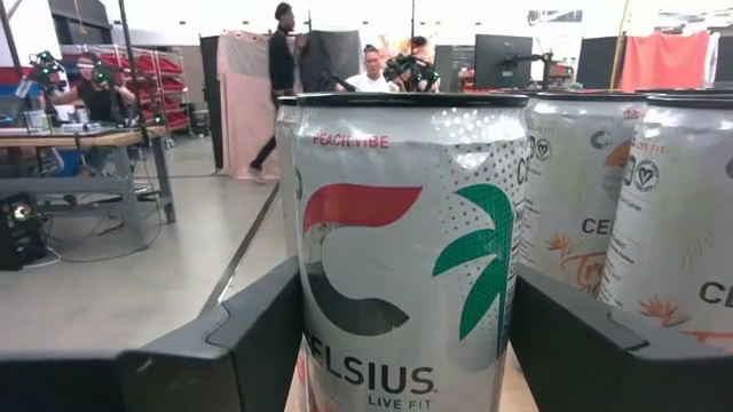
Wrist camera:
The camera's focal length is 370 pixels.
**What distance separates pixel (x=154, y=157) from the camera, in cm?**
302.8

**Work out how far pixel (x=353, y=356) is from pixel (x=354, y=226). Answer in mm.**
30

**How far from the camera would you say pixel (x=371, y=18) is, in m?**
3.838

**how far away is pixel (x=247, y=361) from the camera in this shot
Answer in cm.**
6.4

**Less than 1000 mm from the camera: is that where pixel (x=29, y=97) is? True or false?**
False.

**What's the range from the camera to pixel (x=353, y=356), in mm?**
79

